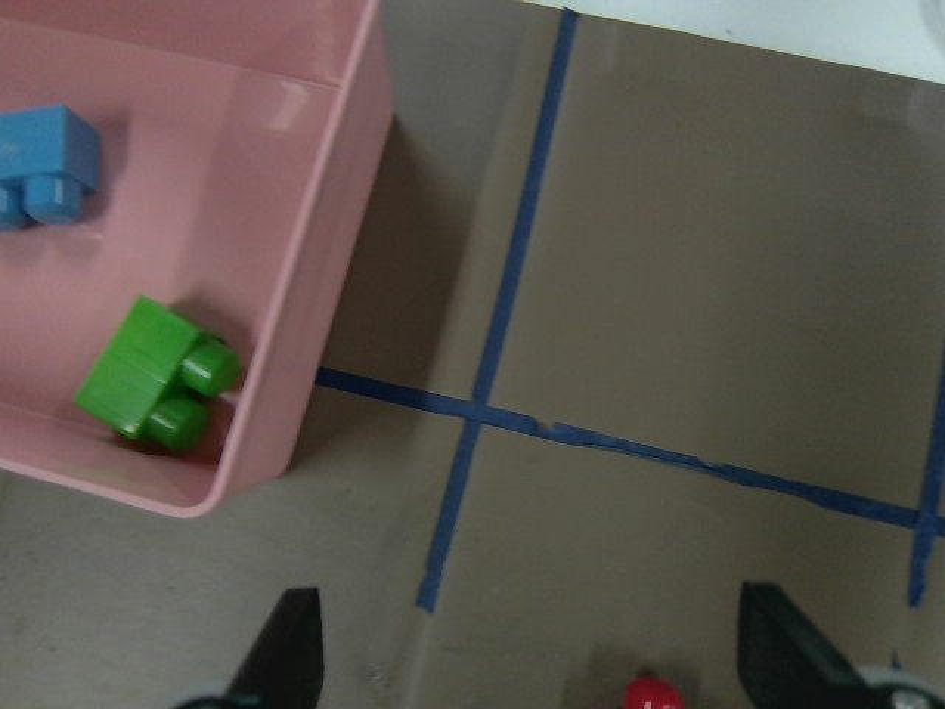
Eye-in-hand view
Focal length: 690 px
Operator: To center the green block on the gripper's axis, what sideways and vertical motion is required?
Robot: 174 millimetres to the left; 23 millimetres up
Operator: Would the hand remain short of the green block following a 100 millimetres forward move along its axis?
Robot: yes
